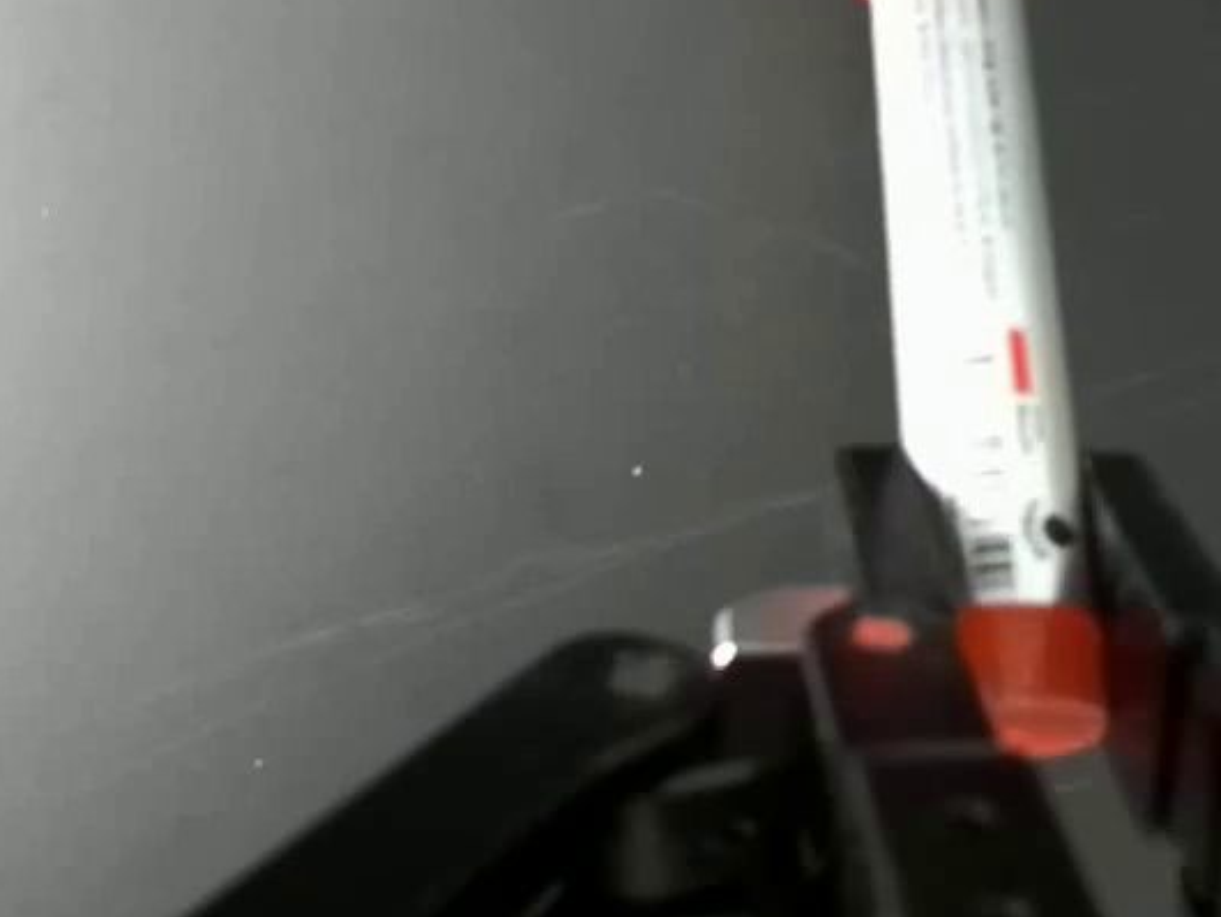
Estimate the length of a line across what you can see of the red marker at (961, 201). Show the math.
True size ≈ 1.6 cm
Edge pixels: (884, 209), (1044, 193)
Size in pixels = √((1044 - 884)² + (209 - 193)²) = 161 px
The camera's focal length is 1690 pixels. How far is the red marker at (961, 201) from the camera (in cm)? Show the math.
Depth = focal length × true size / size in pixels = 1690 × 1.6 / 161 = 16.8 cm
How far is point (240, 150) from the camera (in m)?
0.23
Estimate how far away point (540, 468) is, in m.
0.24
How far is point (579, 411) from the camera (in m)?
0.24
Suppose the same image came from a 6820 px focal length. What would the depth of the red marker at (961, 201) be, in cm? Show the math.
Depth = focal length × true size / size in pixels = 6820 × 1.6 / 161 = 67.8 cm
